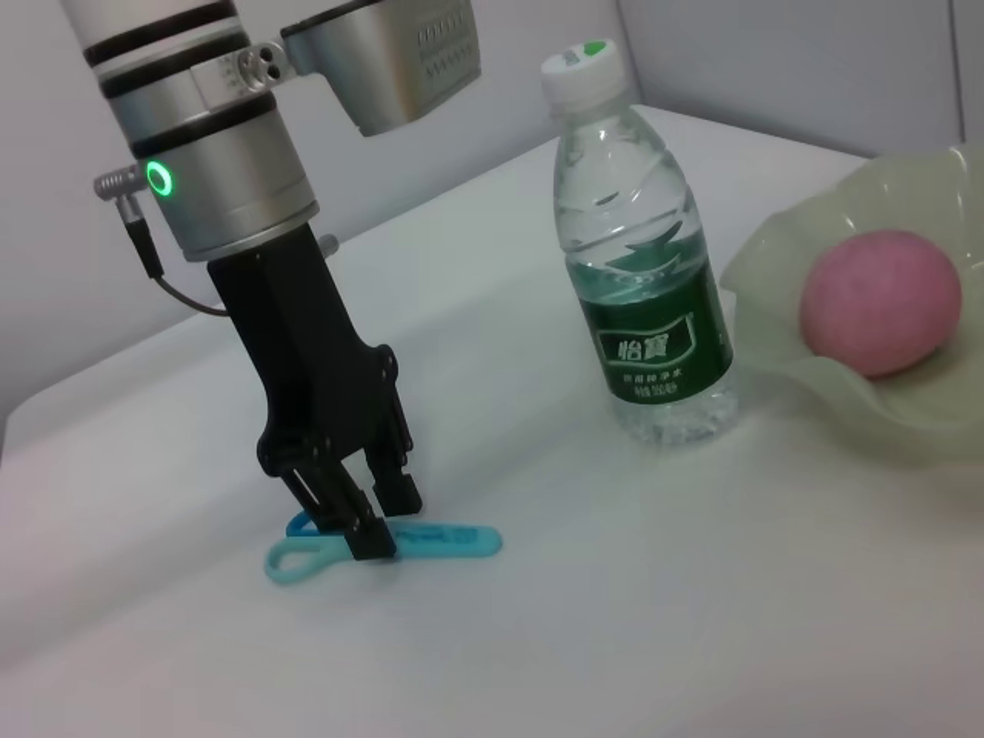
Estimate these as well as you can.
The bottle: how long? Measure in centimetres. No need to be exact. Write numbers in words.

Seventeen centimetres.

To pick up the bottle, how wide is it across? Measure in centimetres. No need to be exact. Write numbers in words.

Six centimetres.

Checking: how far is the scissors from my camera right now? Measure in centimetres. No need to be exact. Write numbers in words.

Forty-two centimetres.

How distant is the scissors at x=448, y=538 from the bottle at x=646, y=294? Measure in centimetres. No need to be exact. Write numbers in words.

Fourteen centimetres.

